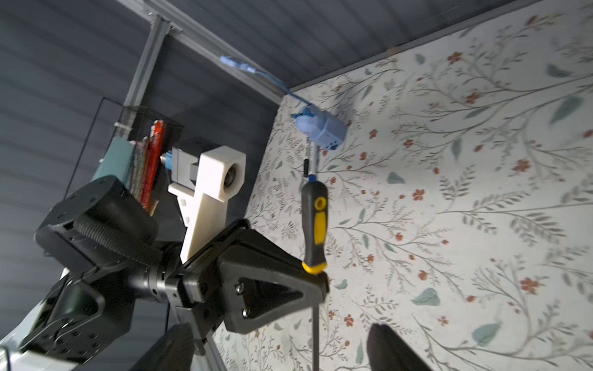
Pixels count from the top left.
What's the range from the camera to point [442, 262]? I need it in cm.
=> From where the picture was taken, point [442, 262] is about 30.7 centimeters away.
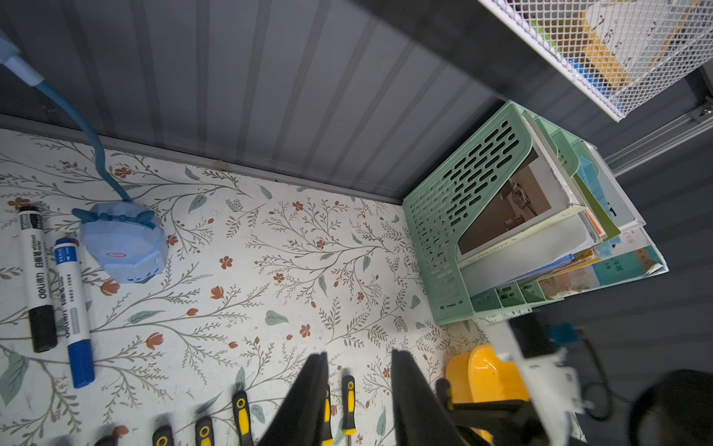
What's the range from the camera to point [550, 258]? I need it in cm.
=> From where the picture was taken, point [550, 258] is about 34.2 centimeters away.
